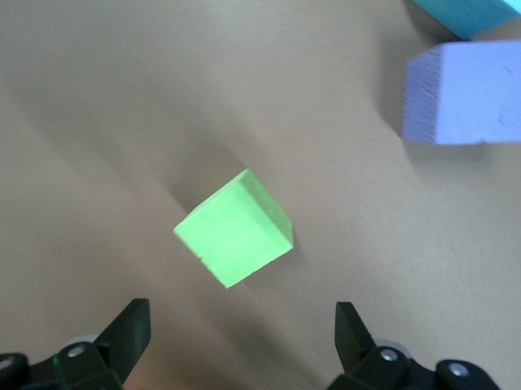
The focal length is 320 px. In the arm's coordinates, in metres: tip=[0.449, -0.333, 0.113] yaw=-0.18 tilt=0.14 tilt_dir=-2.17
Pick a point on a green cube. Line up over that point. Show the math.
Green cube: at (239, 229)
Going straight down, the gripper lands at: (253, 266)
Offset right in the image ≈ -0.008 m
Offset up in the image ≈ 0.027 m
Image right, in the arm's axes = (cos(yaw), sin(yaw)) = (cos(-0.18), sin(-0.18)) = (0.984, -0.179)
Image up, in the arm's axes = (-sin(yaw), cos(yaw)) = (0.179, 0.984)
Move = offset right × image right + offset up × image up = -0.008 × (0.984, -0.179) + 0.027 × (0.179, 0.984) = (-0.003, 0.028) m
Target = tip + move = (0.449, -0.333) + (-0.003, 0.028) = (0.446, -0.305) m
Distance to move = √((-0.003)² + 0.028²) = 0.028 m
Lined up before the move (within 0.02 m)? 0.028 ≥ 0.02, so no
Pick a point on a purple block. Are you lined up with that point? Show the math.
Purple block: at (461, 84)
Going straight down, the gripper lands at: (253, 266)
Offset right in the image ≈ 0.130 m
Offset up in the image ≈ 0.119 m
Image right, in the arm's axes = (cos(yaw), sin(yaw)) = (cos(-0.18), sin(-0.18)) = (0.984, -0.179)
Image up, in the arm's axes = (-sin(yaw), cos(yaw)) = (0.179, 0.984)
Move = offset right × image right + offset up × image up = 0.130 × (0.984, -0.179) + 0.119 × (0.179, 0.984) = (0.149, 0.094) m
Target = tip + move = (0.449, -0.333) + (0.149, 0.094) = (0.598, -0.239) m
Distance to move = √(0.149² + 0.094²) = 0.176 m
Lined up (within 0.02 m)? 0.176 ≥ 0.02, so no
